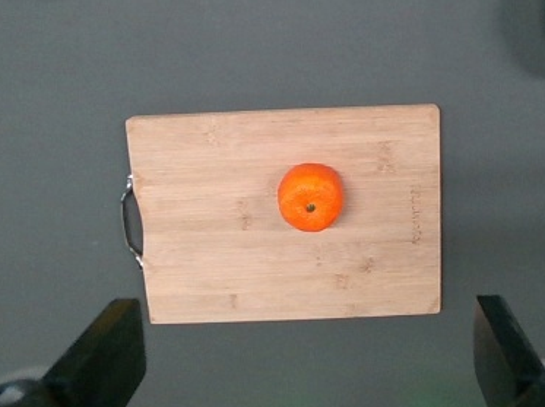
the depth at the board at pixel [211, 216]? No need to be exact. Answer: About 62 cm
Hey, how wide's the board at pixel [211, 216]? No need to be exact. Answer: About 32 cm
